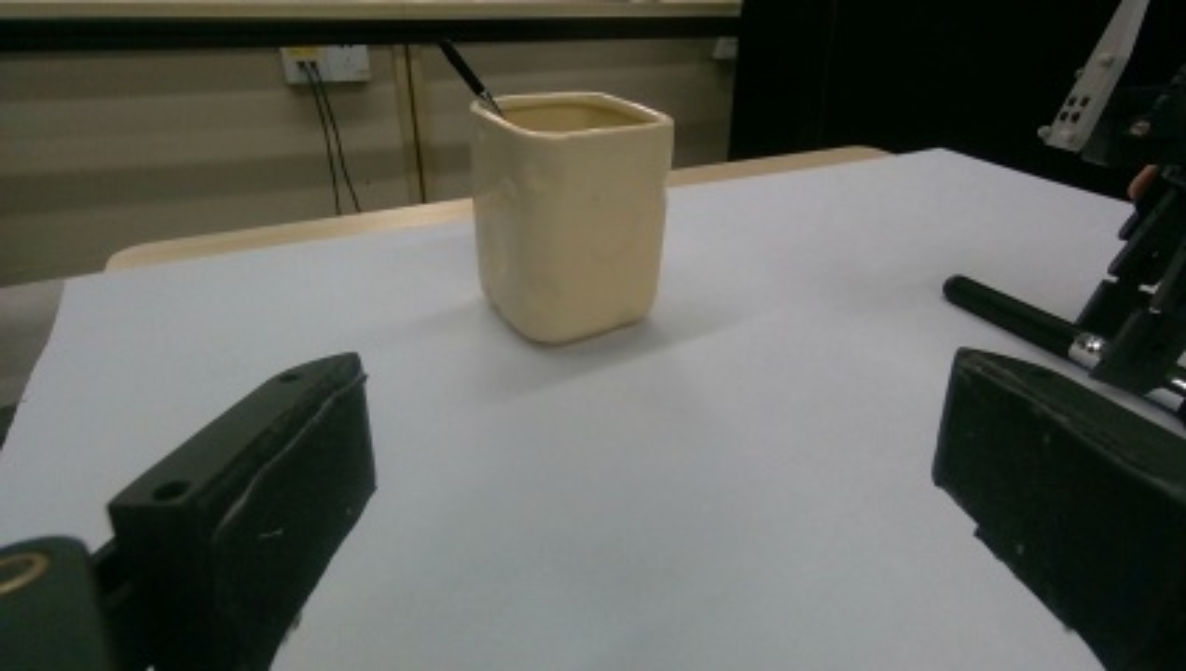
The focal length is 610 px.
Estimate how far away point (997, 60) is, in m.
1.081
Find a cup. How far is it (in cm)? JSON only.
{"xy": [569, 166], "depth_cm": 25.8}
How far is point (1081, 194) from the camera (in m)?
0.563
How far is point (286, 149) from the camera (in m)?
1.289
